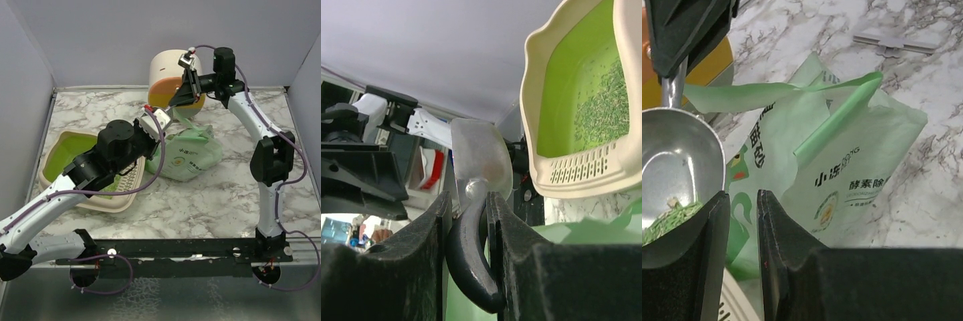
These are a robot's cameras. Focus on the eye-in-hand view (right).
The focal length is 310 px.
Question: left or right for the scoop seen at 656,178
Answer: left

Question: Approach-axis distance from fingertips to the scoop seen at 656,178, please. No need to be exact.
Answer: 0.05 m

